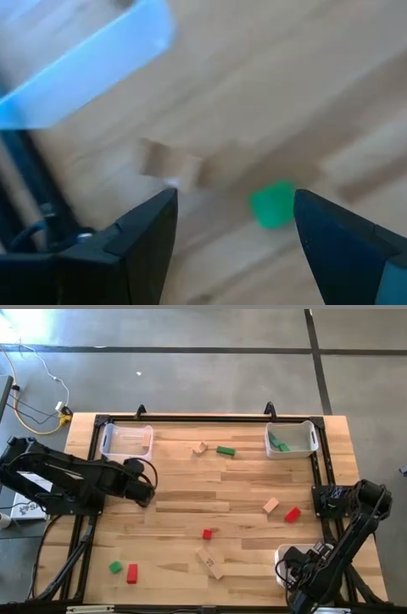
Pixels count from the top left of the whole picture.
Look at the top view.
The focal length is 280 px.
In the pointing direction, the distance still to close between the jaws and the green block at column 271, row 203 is 4 inches.
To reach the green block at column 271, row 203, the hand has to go right.
